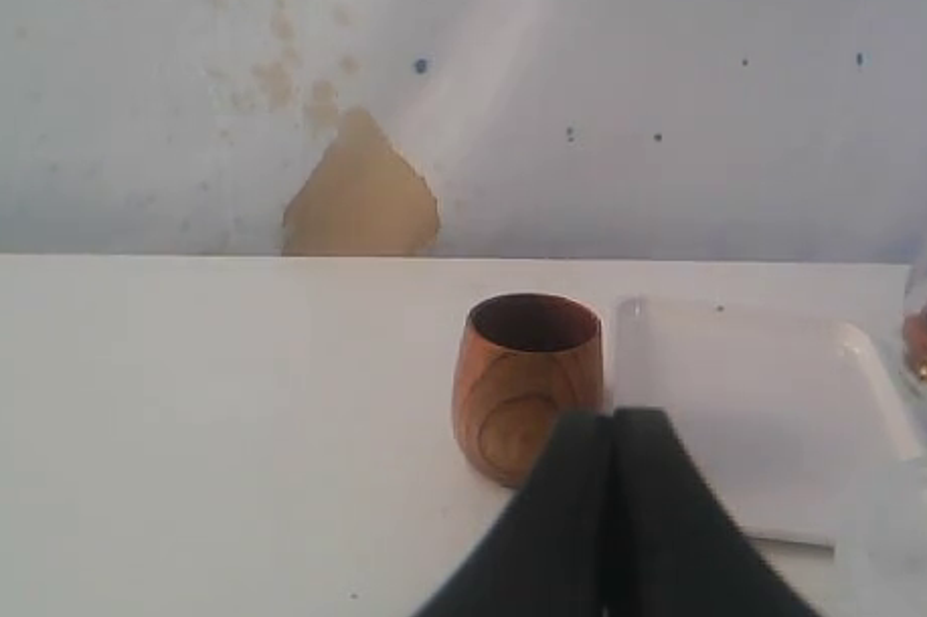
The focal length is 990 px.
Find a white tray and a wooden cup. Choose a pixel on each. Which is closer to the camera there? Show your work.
White tray: at (784, 405), depth ≈ 49.7 cm
Wooden cup: at (496, 397), depth ≈ 39.7 cm
Compare the depths: 39.7 < 49.7
Closer: wooden cup
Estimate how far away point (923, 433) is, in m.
0.483
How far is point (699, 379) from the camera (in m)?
0.514
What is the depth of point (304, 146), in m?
0.609
